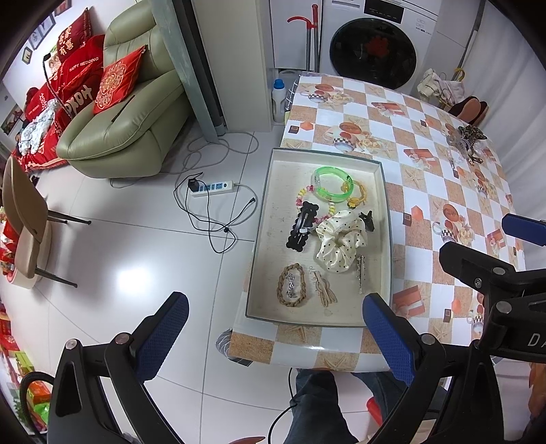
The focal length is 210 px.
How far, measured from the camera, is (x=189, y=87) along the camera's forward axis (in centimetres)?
75.8

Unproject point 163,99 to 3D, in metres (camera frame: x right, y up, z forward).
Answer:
(-0.475, 0.567, 0.669)

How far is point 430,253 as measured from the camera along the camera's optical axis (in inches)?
12.56

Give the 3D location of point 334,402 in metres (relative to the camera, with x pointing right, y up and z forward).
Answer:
(0.142, -0.409, 0.373)

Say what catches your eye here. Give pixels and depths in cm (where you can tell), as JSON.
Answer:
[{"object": "black scalloped clip", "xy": [302, 226], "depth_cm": 33.4}, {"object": "green bangle", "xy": [332, 182]}, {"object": "beige clip", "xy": [324, 289], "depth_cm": 30.4}, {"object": "silver barrette", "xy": [360, 273], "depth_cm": 30.9}, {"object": "yellow hair tie", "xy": [358, 194]}, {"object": "braided brown oval clip", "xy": [292, 284], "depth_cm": 31.1}]

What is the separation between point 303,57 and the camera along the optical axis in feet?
2.878

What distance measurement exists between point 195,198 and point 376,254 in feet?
3.106

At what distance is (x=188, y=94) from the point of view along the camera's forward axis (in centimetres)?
80.1

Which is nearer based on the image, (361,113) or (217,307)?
(361,113)

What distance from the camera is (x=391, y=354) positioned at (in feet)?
0.231

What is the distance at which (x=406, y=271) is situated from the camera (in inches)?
12.30

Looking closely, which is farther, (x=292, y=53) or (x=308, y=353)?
(x=292, y=53)

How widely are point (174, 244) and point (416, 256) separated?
99.0cm

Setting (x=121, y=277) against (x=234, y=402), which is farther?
(x=121, y=277)

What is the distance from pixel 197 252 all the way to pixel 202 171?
0.462 m

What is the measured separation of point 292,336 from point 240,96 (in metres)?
1.102

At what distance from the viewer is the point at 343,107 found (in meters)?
0.454

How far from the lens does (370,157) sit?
0.396m
